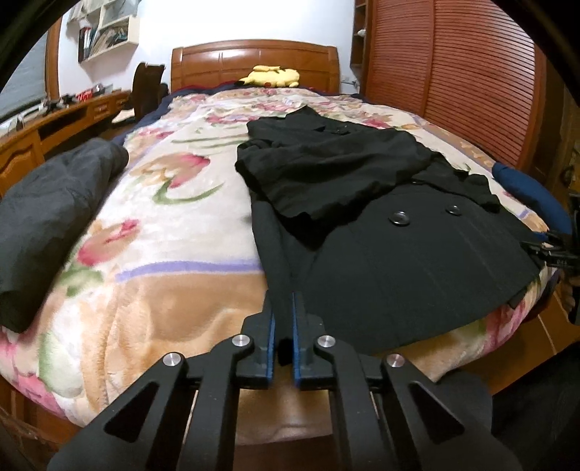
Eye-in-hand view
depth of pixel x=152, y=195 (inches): 10.4
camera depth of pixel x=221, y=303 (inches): 5.4
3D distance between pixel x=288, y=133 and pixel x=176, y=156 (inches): 8.8
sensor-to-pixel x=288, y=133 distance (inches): 15.6
